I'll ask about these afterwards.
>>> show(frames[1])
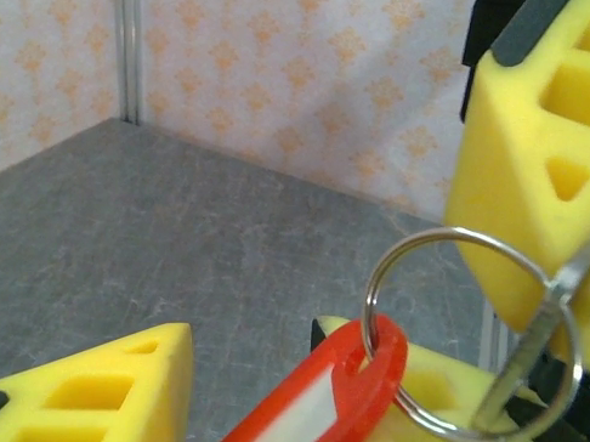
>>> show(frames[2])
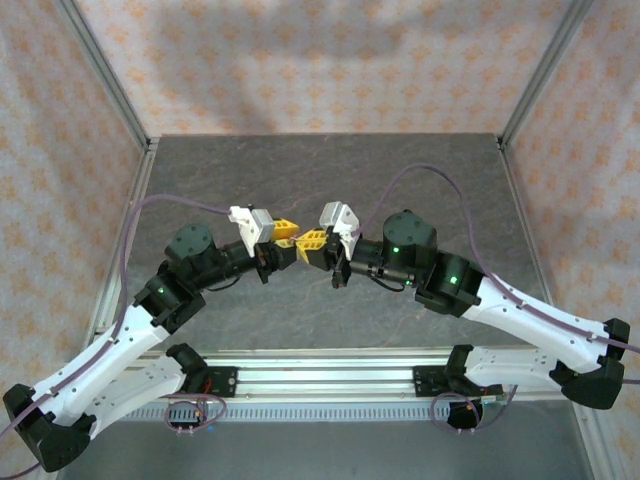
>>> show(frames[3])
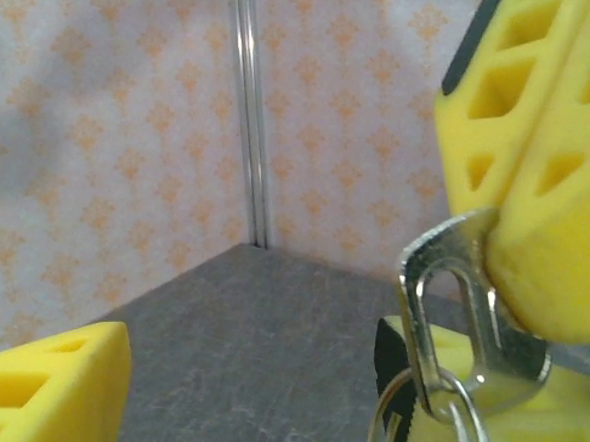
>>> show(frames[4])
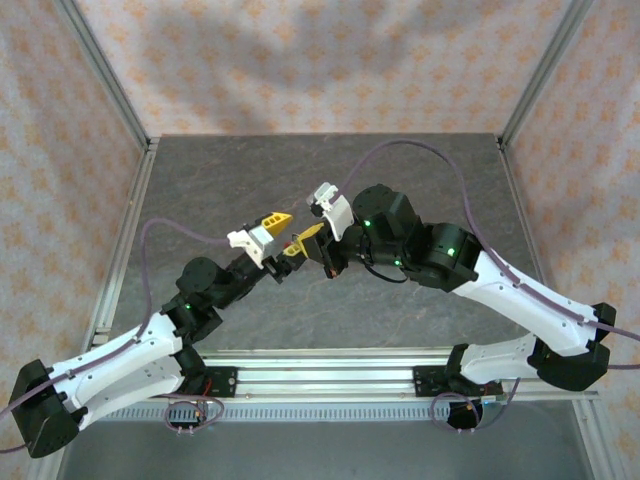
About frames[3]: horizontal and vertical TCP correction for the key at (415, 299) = Right by 2.0 centimetres, then up by 3.2 centimetres.
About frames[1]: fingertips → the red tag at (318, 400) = 2.5 centimetres.
